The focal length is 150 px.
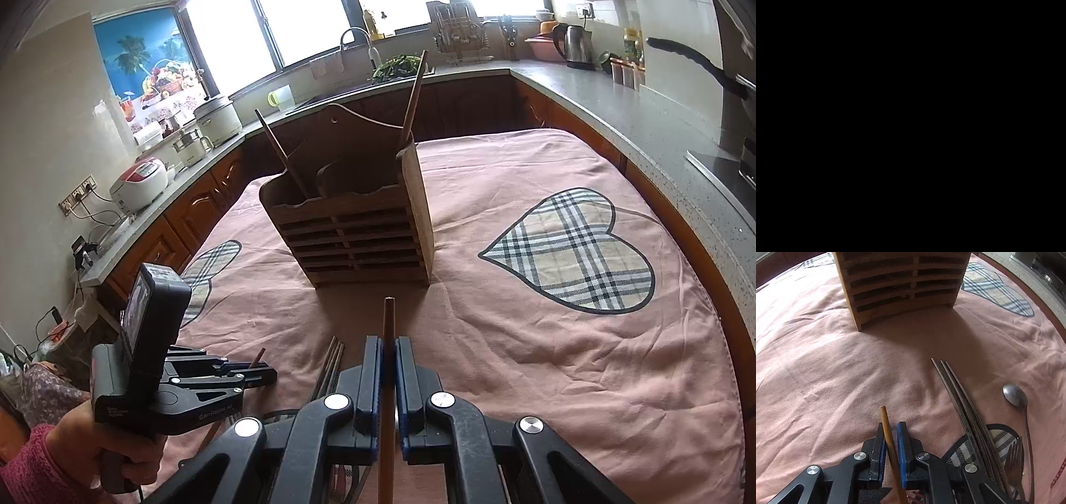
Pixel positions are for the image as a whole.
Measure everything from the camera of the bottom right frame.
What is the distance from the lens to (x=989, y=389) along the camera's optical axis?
0.485 feet

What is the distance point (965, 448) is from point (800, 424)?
15.1 cm

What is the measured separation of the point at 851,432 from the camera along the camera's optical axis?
11.4 cm

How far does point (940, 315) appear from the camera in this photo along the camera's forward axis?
0.189 meters

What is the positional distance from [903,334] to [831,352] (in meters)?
0.080

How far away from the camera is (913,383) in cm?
14.2

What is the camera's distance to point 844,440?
0.110 meters

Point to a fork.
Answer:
(1014, 464)

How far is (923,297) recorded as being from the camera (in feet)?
0.550

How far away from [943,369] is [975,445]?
79 millimetres

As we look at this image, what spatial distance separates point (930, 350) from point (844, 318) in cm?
11.4

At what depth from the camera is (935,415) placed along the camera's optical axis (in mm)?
131

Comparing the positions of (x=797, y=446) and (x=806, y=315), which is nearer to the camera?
(x=797, y=446)

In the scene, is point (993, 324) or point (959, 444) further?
point (993, 324)

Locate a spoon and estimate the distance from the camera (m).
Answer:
(1016,396), 0.142 m

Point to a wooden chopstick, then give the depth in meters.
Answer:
[895, 458], 0.099 meters

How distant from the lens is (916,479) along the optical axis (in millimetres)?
64

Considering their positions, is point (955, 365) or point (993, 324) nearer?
point (955, 365)

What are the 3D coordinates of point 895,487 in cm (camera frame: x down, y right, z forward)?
(7.9, -0.9, 9.2)

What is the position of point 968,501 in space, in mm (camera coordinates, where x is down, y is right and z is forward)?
(52, 27, 48)
